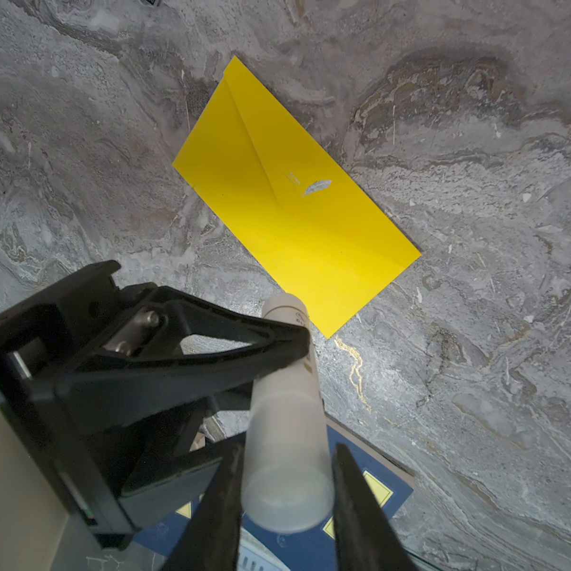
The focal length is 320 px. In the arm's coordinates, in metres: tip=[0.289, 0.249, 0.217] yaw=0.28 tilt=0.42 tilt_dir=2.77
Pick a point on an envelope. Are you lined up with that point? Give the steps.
Envelope: pixel (322, 239)
Where the gripper would land: (281, 461)
Error right in the picture ≈ -0.033 m (measured in the arm's xy plane; from this camera angle, the point appears right of the landing spot)
Error up in the picture ≈ 0.041 m
Picture right, in the arm's axes = (cos(yaw), sin(yaw)) = (cos(0.28), sin(0.28)) = (0.961, 0.276)
Picture up, in the arm's axes = (-sin(yaw), cos(yaw)) = (-0.276, 0.961)
Move = error right × picture right + error up × picture up = -0.033 × (0.961, 0.276) + 0.041 × (-0.276, 0.961) = (-0.043, 0.030) m
Target = tip + move = (0.289, 0.249) + (-0.043, 0.030) = (0.246, 0.279) m
Distance to move = √((-0.043)² + 0.030²) = 0.052 m
Lined up (within 0.02 m)? 0.052 ≥ 0.02, so no
